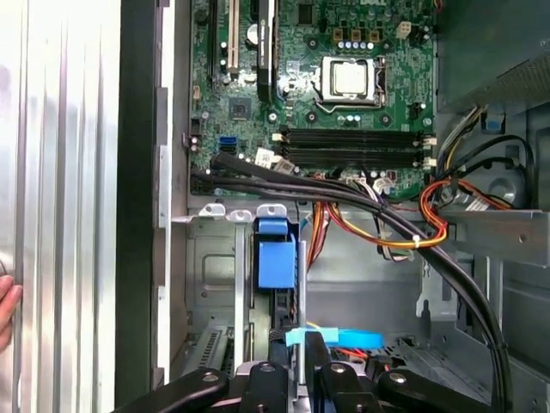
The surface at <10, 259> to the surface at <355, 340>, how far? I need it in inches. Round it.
14 inches.
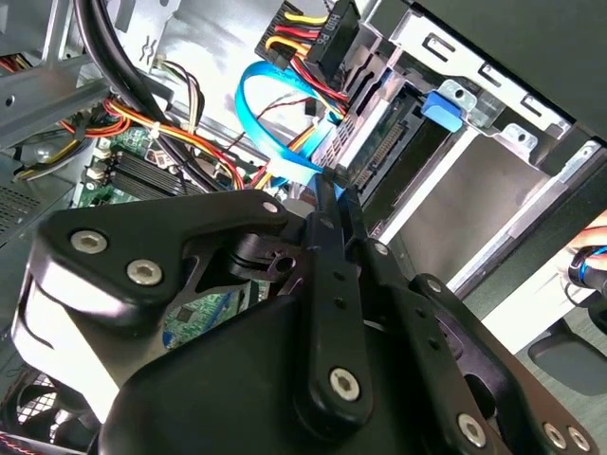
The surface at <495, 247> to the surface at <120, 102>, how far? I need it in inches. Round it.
9 inches.
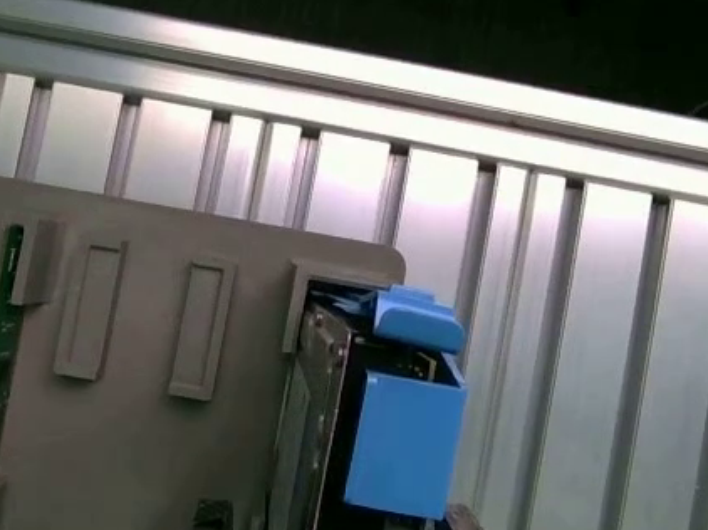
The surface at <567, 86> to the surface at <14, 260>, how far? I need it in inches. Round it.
42 inches.
